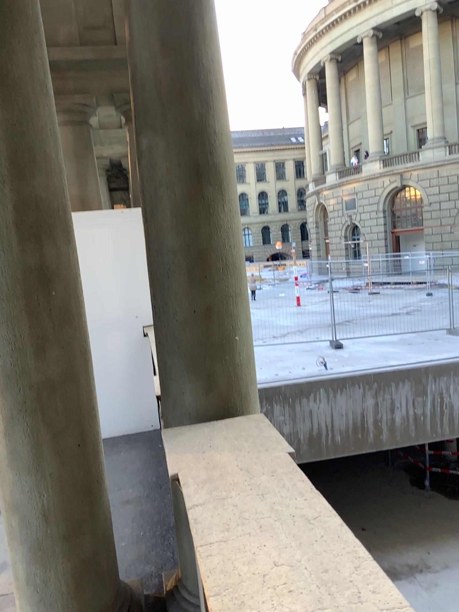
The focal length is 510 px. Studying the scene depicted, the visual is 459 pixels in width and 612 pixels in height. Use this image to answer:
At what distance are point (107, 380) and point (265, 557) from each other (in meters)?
3.84

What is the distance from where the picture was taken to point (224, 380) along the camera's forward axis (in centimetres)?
200

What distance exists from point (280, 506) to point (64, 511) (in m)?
1.05

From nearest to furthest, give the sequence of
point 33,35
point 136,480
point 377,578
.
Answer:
1. point 377,578
2. point 33,35
3. point 136,480

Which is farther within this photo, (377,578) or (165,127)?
(165,127)

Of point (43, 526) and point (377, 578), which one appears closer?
point (377, 578)

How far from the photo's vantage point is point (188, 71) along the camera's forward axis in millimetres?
1884

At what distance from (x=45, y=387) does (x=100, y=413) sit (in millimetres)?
2976

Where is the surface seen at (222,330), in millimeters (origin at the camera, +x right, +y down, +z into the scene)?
(-24, 120, 1986)

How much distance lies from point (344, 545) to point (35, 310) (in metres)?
1.31

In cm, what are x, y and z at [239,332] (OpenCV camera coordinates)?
(4, 13, 202)

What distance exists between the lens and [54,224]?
187 centimetres

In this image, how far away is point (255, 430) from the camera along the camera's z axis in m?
1.78

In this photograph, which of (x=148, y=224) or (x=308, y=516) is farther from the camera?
(x=148, y=224)

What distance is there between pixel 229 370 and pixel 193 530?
2.79 ft

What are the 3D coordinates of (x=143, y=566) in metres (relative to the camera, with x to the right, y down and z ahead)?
(-0.44, 1.37, 2.61)

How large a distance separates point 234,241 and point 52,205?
0.70 meters

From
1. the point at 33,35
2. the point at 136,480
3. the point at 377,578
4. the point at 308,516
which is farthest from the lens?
the point at 136,480

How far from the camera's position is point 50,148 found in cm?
188

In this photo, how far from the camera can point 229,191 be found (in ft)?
6.61

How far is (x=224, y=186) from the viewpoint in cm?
200

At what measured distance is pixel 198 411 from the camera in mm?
1986

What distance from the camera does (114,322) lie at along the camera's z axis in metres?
4.68
